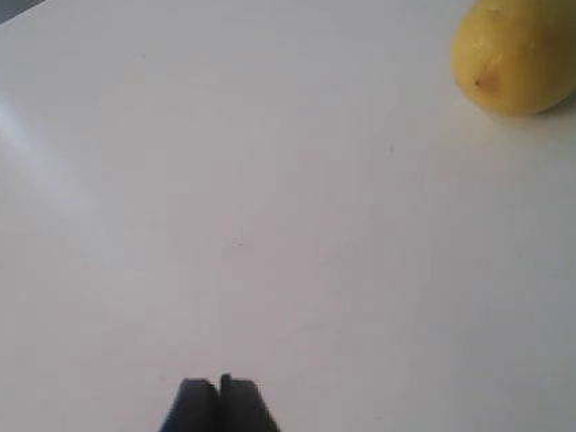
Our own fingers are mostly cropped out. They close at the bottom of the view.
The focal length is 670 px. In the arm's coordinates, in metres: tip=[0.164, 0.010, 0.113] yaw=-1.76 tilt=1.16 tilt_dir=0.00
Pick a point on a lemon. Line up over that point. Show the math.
Lemon: at (526, 42)
Where the gripper would land: below the image
Offset right in the image ≈ 0.101 m
Offset up in the image ≈ 0.184 m
Image right, in the arm's axes = (cos(yaw), sin(yaw)) = (cos(-1.76), sin(-1.76)) = (-0.188, -0.982)
Image up, in the arm's axes = (-sin(yaw), cos(yaw)) = (0.982, -0.188)
Move = offset right × image right + offset up × image up = 0.101 × (-0.188, -0.982) + 0.184 × (0.982, -0.188) = (0.162, -0.134) m
Target = tip + move = (0.164, 0.010) + (0.162, -0.134) = (0.326, -0.124) m
Length of the move = √(0.162² + (-0.134)²) = 0.210 m
Lined up before moving (within 0.02 m)? 0.210 ≥ 0.02, so no
